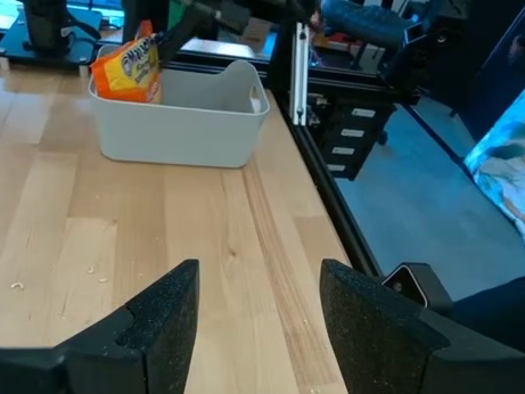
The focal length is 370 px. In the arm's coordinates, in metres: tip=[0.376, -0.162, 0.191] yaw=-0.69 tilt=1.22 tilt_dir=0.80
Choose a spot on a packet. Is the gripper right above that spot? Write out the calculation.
Packet: pixel (125, 70)
Going straight down, the gripper lands: below the picture
Offset right in the picture ≈ -0.099 m
Offset up in the picture ≈ 0.306 m
Picture right, in the arm's axes = (cos(yaw), sin(yaw)) = (cos(-0.69), sin(-0.69)) = (0.771, -0.637)
Picture up, in the arm's axes = (-sin(yaw), cos(yaw)) = (0.637, 0.771)
Move = offset right · picture right + offset up · picture up = -0.099 · (0.771, -0.637) + 0.306 · (0.637, 0.771) = (0.119, 0.299) m
Target = tip + move = (0.376, -0.162) + (0.119, 0.299) = (0.495, 0.137) m
Length of the move = √(0.119² + 0.299²) = 0.322 m
Lined up (within 0.02 m)? 0.322 ≥ 0.02, so no
